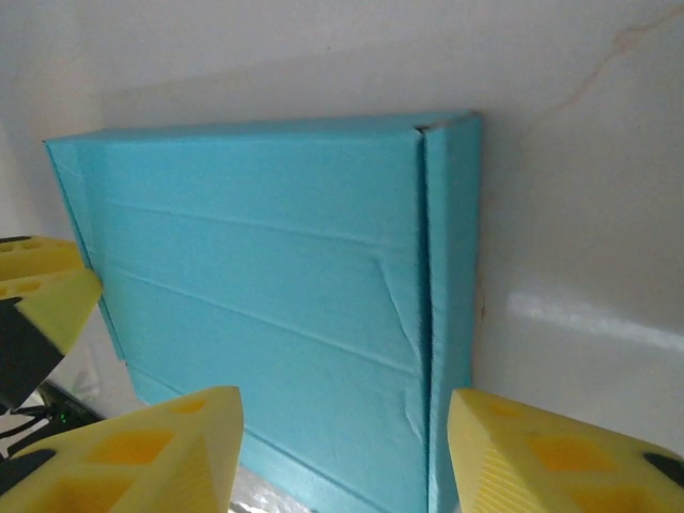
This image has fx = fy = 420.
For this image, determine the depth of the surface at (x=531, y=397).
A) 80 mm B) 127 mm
B
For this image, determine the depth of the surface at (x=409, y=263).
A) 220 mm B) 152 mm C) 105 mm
C
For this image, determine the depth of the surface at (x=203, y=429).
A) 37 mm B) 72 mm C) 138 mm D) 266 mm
B
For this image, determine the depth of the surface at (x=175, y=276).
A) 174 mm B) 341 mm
A
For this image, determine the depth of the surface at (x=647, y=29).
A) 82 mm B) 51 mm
A
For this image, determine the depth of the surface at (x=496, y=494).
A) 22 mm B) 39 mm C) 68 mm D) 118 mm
C
